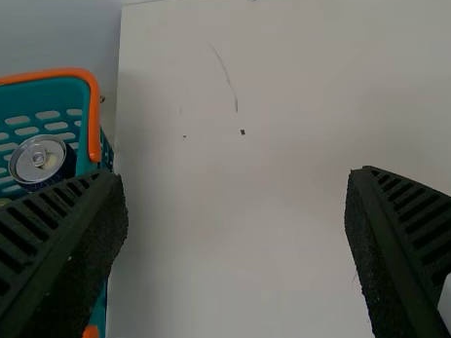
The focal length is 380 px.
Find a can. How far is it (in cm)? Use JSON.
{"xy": [43, 160], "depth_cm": 36.2}
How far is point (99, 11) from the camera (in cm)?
49.2
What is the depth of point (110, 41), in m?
0.53
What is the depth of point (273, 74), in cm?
41.7
